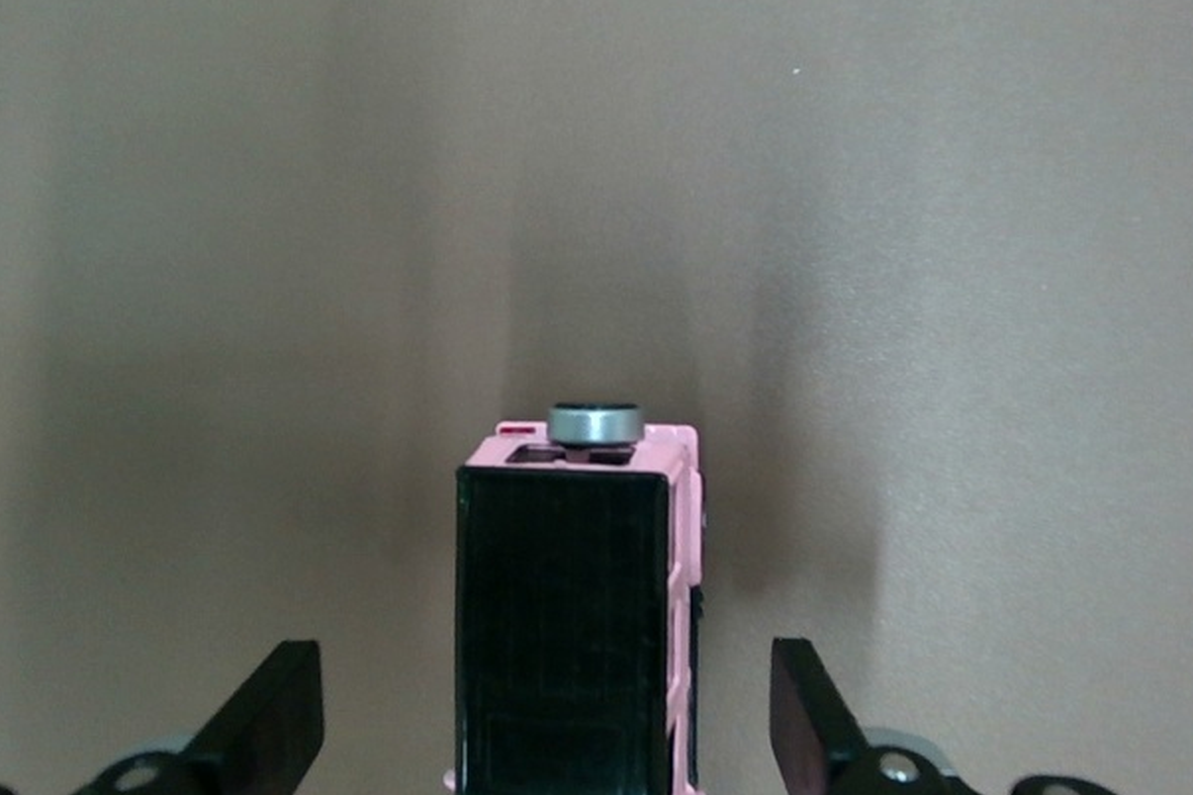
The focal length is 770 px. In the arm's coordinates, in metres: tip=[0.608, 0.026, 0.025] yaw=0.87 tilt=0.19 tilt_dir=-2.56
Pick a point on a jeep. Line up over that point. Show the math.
Jeep: pixel (576, 621)
Spot straight below the gripper: (547, 654)
Offset right in the picture ~ 0.011 m
Offset up in the picture ~ 0.015 m
Picture right, in the arm's axes = (cos(yaw), sin(yaw)) = (cos(0.87), sin(0.87)) = (0.645, 0.764)
Picture up, in the arm's axes = (-sin(yaw), cos(yaw)) = (-0.764, 0.645)
Move = offset right * picture right + offset up * picture up = 0.011 * (0.645, 0.764) + 0.015 * (-0.764, 0.645) = (-0.004, 0.018) m
Goal = tip + move = (0.608, 0.026) + (-0.004, 0.018) = (0.604, 0.044) m
Length of the move = sqrt((-0.004)**2 + 0.018**2) = 0.018 m
Lined up before moving (within 0.02 m)? 0.018 < 0.02, so yes
